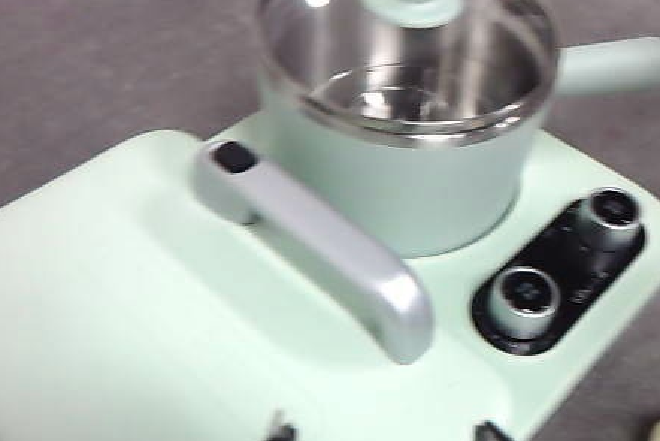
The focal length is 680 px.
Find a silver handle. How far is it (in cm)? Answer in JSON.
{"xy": [242, 186], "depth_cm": 29.9}
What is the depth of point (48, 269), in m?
0.309
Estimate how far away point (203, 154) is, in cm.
31.3
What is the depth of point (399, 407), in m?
0.279
